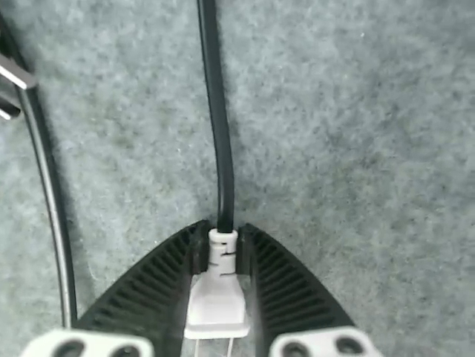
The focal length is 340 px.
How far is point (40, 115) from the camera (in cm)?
11.1
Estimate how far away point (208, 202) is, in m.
0.12
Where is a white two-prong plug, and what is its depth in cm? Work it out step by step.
Location: (217, 315)
Edges: (217, 230), (217, 338)
Apparent span = 338 - 230 = 108 px
Actual span ≈ 3.7 cm
Depth = focal length * actual span / apparent span = 340 * 3.7 / 108 = 11.6 cm
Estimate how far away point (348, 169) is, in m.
0.12
